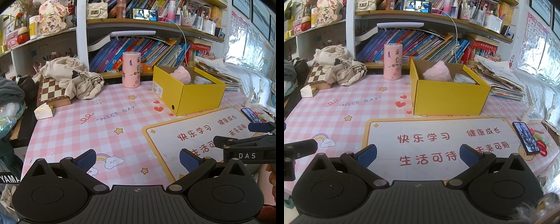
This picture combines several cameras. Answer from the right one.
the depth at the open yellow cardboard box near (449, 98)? Estimated at 37.4 centimetres.
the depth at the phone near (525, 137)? Estimated at 34.6 centimetres.
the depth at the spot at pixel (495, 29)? Estimated at 51.7 centimetres.
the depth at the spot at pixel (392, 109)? Estimated at 41.5 centimetres.
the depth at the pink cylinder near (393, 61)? Estimated at 52.7 centimetres.
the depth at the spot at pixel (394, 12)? Estimated at 45.3 centimetres.
